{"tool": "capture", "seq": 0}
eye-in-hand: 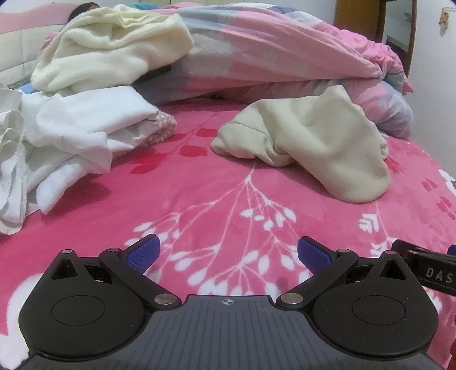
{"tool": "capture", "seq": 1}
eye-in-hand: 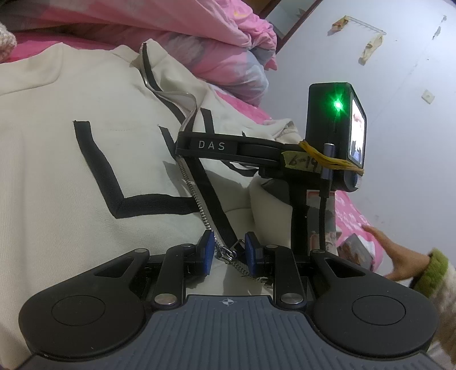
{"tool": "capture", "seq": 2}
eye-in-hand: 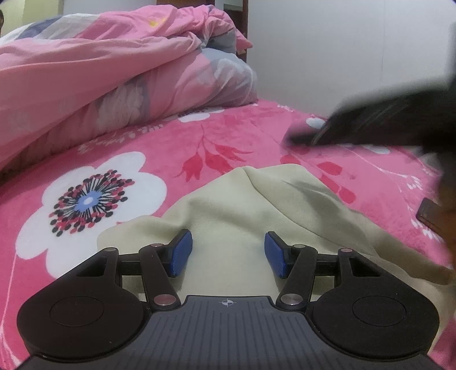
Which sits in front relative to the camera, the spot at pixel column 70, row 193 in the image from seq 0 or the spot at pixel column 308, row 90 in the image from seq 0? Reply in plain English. Of the spot at pixel column 70, row 193 in the image from seq 0 and the spot at pixel column 308, row 90 in the image from seq 0, the shallower in depth is the spot at pixel column 70, row 193 in the image from seq 0.
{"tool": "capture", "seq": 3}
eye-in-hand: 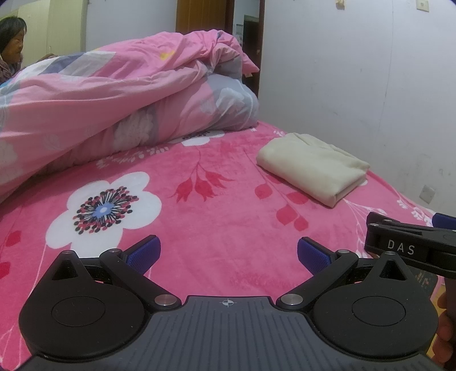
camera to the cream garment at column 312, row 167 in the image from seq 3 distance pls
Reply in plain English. The image puts the cream garment at column 312, row 167 in the image from seq 3 at a depth of 45.1 cm.
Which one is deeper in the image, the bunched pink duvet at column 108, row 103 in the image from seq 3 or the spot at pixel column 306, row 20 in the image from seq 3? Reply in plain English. Ranking the spot at pixel column 306, row 20 in the image from seq 3 and the bunched pink duvet at column 108, row 103 in the image from seq 3 by depth, the farther comes out as the spot at pixel column 306, row 20 in the image from seq 3.
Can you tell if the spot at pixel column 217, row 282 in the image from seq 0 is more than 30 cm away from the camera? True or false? false
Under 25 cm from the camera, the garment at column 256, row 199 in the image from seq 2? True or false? true
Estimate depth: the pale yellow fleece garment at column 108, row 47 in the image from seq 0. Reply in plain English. The distance between the camera and the pale yellow fleece garment at column 108, row 47 in the image from seq 0 comes out to 25.5 cm.
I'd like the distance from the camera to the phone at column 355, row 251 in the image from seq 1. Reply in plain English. From where the picture was taken, the phone at column 355, row 251 in the image from seq 1 is about 31.5 cm away.
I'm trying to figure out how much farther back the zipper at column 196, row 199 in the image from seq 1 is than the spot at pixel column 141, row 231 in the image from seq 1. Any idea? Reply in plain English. The depth gap between the spot at pixel column 141, row 231 in the image from seq 1 and the farther zipper at column 196, row 199 in the image from seq 1 is 5.9 cm.
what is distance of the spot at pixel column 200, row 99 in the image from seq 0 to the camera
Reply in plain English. The distance from the camera to the spot at pixel column 200, row 99 in the image from seq 0 is 53.8 cm.
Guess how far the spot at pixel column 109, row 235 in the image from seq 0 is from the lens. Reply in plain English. Looking through the camera, the spot at pixel column 109, row 235 in the image from seq 0 is about 17.5 cm away.
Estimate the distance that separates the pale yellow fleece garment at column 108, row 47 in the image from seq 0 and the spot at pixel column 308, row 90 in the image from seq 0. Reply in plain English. distance from the pale yellow fleece garment at column 108, row 47 in the image from seq 0 to the spot at pixel column 308, row 90 in the image from seq 0 is roughly 52.1 cm
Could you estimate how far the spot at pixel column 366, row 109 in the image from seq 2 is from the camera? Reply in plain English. From the look of it, the spot at pixel column 366, row 109 in the image from seq 2 is 10.7 cm from the camera.
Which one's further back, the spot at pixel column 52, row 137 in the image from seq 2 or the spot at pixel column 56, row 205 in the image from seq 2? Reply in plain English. As for the spot at pixel column 52, row 137 in the image from seq 2 and the spot at pixel column 56, row 205 in the image from seq 2, the farther away is the spot at pixel column 52, row 137 in the image from seq 2.
